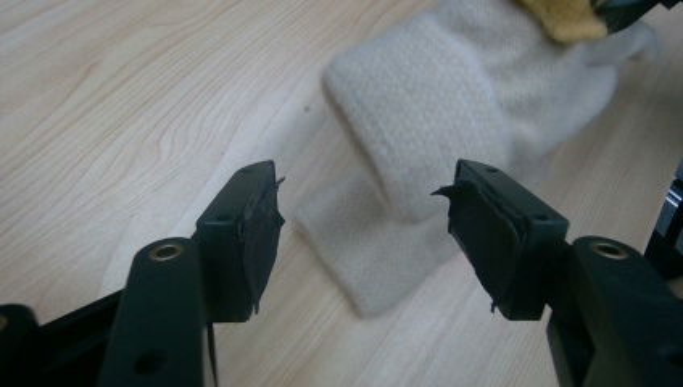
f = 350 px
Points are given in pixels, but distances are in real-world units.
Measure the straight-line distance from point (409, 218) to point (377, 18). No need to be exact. 202 millimetres
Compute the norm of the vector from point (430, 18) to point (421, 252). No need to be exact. 124 millimetres
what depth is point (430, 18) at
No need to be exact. 134 millimetres
